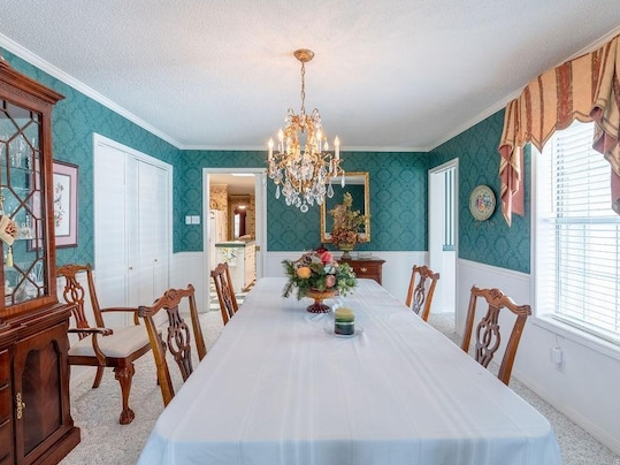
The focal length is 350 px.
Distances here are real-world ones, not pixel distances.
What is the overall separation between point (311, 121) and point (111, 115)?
2070mm

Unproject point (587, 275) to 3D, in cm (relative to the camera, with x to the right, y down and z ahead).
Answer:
(188, 29, 231)

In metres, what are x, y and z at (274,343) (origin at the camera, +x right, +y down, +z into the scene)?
(-0.16, 0.50, 1.58)

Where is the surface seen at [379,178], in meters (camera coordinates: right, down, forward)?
(1.00, -0.77, 4.98)

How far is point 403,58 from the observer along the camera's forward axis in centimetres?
225

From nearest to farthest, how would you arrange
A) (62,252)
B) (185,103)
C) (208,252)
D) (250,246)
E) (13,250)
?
(13,250), (62,252), (185,103), (208,252), (250,246)

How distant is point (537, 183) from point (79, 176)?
11.9 ft

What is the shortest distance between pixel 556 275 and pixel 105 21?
3.39 meters

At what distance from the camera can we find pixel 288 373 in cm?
126

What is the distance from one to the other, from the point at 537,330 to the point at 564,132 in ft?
4.91

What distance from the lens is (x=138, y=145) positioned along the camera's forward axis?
3.78 meters

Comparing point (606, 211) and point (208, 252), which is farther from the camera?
point (208, 252)

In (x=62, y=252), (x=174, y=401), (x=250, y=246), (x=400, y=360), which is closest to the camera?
(x=174, y=401)

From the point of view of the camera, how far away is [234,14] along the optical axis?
1.78 meters

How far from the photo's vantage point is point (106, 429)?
222 cm

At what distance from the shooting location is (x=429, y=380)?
1200mm

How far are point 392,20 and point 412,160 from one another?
3.33 meters

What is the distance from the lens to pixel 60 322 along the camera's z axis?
1.98m

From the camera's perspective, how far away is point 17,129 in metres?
1.79

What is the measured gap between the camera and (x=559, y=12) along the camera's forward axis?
174 cm

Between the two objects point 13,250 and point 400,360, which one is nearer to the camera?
point 400,360

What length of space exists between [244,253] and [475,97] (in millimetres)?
4736

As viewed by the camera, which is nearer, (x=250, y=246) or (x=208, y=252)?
(x=208, y=252)
